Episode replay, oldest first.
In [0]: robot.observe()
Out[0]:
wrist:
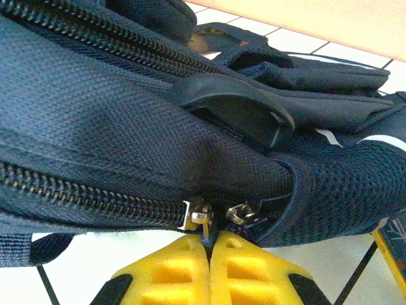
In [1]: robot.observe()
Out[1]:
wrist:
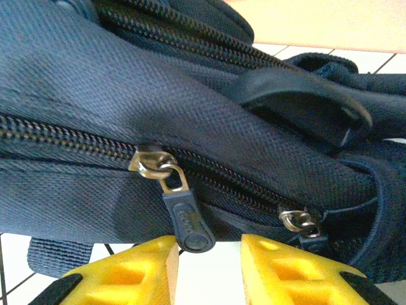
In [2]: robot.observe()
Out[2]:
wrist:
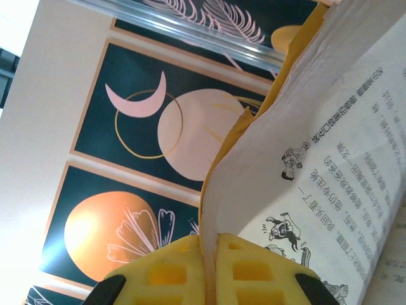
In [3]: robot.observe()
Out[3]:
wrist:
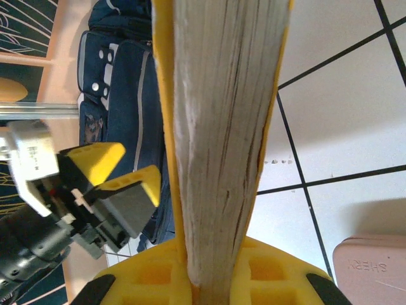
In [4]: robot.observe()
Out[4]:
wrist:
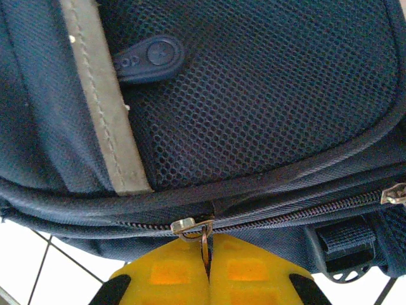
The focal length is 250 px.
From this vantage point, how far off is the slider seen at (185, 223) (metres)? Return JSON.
{"value_m": 0.088}
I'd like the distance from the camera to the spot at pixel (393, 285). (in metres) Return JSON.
{"value_m": 0.180}
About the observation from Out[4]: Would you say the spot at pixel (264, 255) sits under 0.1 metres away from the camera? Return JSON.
{"value": true}
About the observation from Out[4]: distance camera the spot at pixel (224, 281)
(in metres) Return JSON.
{"value_m": 0.060}
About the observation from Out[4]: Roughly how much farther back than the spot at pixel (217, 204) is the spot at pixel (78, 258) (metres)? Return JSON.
{"value_m": 0.188}
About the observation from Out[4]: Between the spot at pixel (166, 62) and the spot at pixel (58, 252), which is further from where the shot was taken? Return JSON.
{"value": "spot at pixel (58, 252)"}
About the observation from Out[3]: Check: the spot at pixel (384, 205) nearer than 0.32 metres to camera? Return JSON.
{"value": true}
